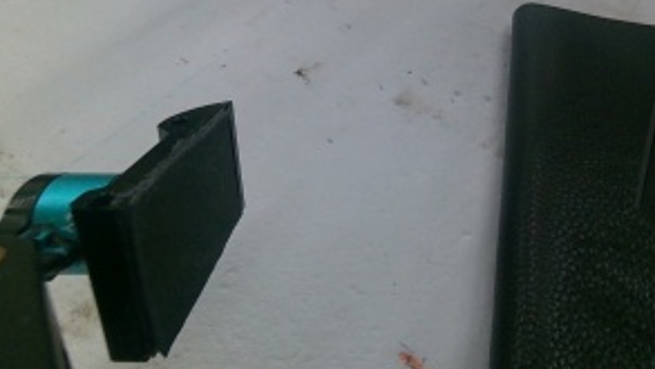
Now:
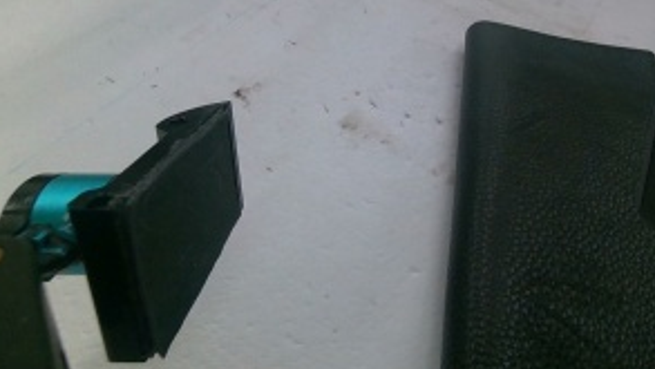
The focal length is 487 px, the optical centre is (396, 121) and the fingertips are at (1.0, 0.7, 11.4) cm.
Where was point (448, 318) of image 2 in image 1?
[499, 275]
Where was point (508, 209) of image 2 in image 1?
[555, 177]
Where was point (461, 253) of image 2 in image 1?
[511, 217]
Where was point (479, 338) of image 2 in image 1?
[529, 291]
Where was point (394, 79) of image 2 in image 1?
[444, 59]
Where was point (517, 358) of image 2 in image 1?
[565, 310]
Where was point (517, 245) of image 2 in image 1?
[565, 210]
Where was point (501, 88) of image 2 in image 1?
[547, 68]
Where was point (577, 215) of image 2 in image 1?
[622, 184]
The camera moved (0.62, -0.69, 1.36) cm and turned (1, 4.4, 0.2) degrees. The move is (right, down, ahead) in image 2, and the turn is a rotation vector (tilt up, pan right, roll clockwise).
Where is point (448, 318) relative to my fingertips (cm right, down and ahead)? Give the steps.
In image 1: (499, 275)
Lens distortion: small
Without the rotation = (499, 275) rotated by (-1, -4.4, -0.2) degrees = (461, 282)
Parallax in y = 282 − 318 = -36 px
Pixels from centre = 282 − 121 = 161 px
Depth = (focal length × move down − pixels from centre × move ahead) ÷ parallax = (487 × (-0.69) − 161 × 1.36) ÷ (-36) = (-336.03 − 218.96) ÷ (-36) = -554.99 ÷ (-36) = 15.4 cm
Right of the camera = (x − centre x) × depth ÷ focal length = (448 − 396) × 15.4 ÷ 487 = 1.6 cm
Down from the camera = (y − centre y) × depth ÷ focal length = (318 − 121) × 15.4 ÷ 487 = 6.2 cm
From the fingertips = (right, down, depth) − fingertips = (1.6, 6.2, 15.4) − (1.0, 0.7, 11.4) = (0.6, 5.5, 4.0) cm
Would closing now pinch that exact spot? no
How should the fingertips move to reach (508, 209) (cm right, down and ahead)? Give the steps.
In image 1: (555, 177)
Lens distortion: small
Without the rotation = (555, 177) rotated by (-1, -4.4, -0.2) degrees = (515, 184)
Parallax in y = 184 − 209 = -25 px
Pixels from centre = 184 − 121 = 63 px
Depth = (focal length × move down − pixels from centre × move ahead) ÷ parallax = (487 × (-0.69) − 63 × 1.36) ÷ (-25) = (-336.03 − 85.68) ÷ (-25) = -421.71 ÷ (-25) = 16.9 cm
Right of the camera = (x − centre x) × depth ÷ focal length = (508 − 396) × 16.9 ÷ 487 = 3.9 cm
Down from the camera = (y − centre y) × depth ÷ focal length = (209 − 121) × 16.9 ÷ 487 = 3.1 cm
From the fingertips = (right, down, depth) − fingertips = (3.9, 3.1, 16.9) − (1.0, 0.7, 11.4) = (2.9, 2.4, 5.5) cm
Would closing now pinch that exact spot? no
